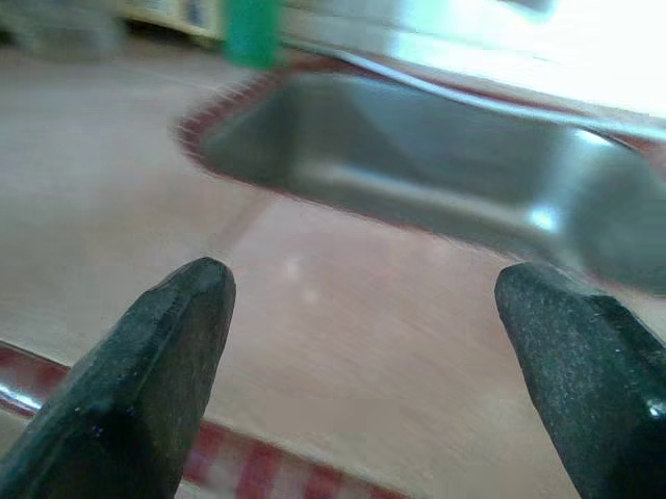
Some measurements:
Depth reading at the surface at (149, 263)?
Options: 197 mm | 903 mm | 92 mm | 422 mm
197 mm

Who is nearer to the camera, the surface at (376, 243) or the surface at (434, 69)?
Options: the surface at (434, 69) | the surface at (376, 243)
the surface at (376, 243)

I'd like to know the distance between the surface at (149, 263) and the surface at (548, 147).
Options: 111 mm | 1010 mm | 232 mm | 484 mm
484 mm

Which one is deeper in the image, the surface at (586, 227) or the surface at (327, 238)?
Options: the surface at (327, 238) | the surface at (586, 227)
the surface at (586, 227)

The surface at (310, 209) is how far from the camera?
Options: 506 mm | 2060 mm | 1021 mm | 251 mm
251 mm

How far from the surface at (310, 209) is the surface at (434, 69)?
Options: 295 mm | 420 mm
420 mm

Estimate how far from the lens the surface at (548, 147) is.
Options: 238 mm | 1085 mm | 508 mm | 111 mm
508 mm

